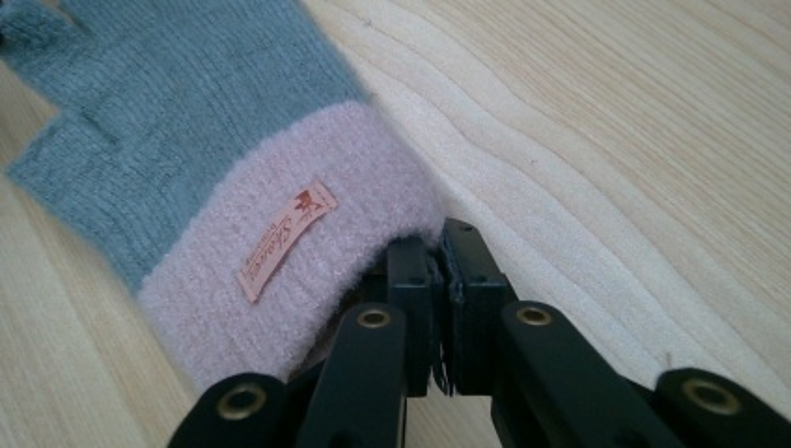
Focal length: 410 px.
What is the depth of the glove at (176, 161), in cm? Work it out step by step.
True size ~ 10.7 cm
Opposite edges: (88, 240), (320, 34)
Size in pixels = sqrt((320 - 88)**2 + (240 - 34)**2) = 310 px
Depth = focal length * true size / size in pixels = 410 * 10.7 / 310 = 14.2 cm
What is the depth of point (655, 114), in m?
0.150
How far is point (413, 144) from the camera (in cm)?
15.0
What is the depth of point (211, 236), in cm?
11.0
